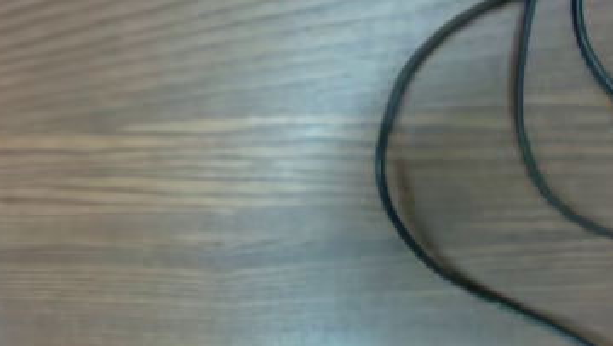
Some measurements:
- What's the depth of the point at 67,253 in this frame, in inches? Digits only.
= 13.8
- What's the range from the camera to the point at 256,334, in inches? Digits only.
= 13.3
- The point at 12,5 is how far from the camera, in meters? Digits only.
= 0.324
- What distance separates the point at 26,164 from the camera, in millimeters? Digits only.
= 343
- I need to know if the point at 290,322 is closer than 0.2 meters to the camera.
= nope
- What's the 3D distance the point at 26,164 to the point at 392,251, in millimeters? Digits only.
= 231
